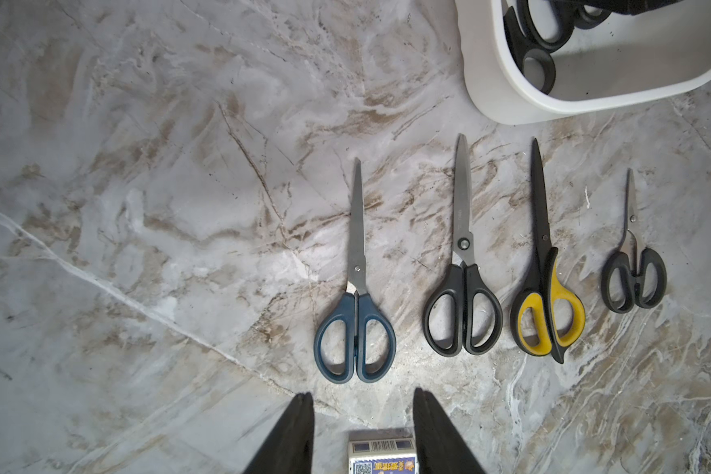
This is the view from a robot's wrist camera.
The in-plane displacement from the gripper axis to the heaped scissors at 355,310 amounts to 0.9 cm to the left and 5.1 cm down.
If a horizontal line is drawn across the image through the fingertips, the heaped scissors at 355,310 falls above it.
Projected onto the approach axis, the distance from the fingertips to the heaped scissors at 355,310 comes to 11.3 cm.
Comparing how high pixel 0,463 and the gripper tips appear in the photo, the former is lower.
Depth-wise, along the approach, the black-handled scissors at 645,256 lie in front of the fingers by 14.7 cm.
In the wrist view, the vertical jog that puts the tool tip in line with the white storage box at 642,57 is 11.9 cm up.
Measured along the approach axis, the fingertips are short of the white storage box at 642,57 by 20.0 cm.
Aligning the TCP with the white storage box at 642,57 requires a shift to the right.
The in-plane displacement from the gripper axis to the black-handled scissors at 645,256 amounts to 24.4 cm to the right and 2.3 cm down.
